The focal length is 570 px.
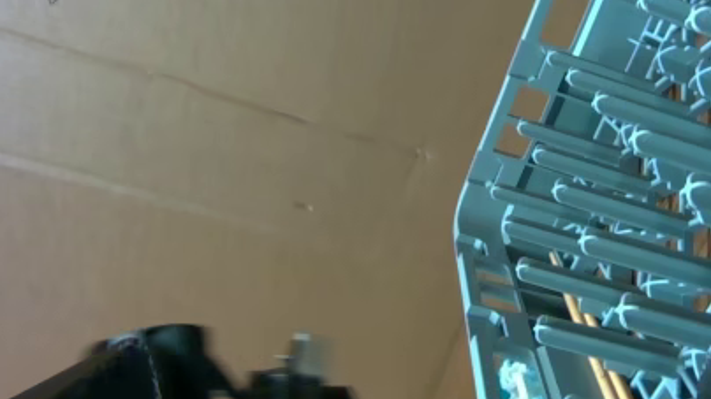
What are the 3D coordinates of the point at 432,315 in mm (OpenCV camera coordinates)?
(97, 143, 714)

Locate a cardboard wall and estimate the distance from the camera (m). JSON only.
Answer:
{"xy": [131, 58], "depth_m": 0.608}

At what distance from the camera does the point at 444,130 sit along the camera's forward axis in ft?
1.98

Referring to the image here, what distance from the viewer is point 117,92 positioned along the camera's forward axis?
627 millimetres

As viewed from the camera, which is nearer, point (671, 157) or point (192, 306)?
point (671, 157)

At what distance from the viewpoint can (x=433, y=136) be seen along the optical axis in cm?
60.9

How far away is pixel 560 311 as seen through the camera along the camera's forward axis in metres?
0.39

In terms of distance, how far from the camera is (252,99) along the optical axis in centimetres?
61.4

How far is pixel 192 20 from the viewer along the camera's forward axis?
583 mm

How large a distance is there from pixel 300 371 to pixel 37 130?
442 millimetres

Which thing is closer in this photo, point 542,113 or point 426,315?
point 542,113

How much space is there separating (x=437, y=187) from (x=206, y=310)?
1.082ft

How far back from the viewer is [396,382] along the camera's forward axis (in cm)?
76.8

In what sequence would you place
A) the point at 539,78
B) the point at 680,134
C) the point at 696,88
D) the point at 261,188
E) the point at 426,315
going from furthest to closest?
the point at 426,315, the point at 261,188, the point at 539,78, the point at 696,88, the point at 680,134

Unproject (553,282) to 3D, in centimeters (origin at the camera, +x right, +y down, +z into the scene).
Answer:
(11.3, 4.7, 31.7)

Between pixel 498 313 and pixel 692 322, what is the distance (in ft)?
0.58

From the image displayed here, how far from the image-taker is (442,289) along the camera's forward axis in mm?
696

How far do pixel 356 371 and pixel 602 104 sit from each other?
57.8 cm
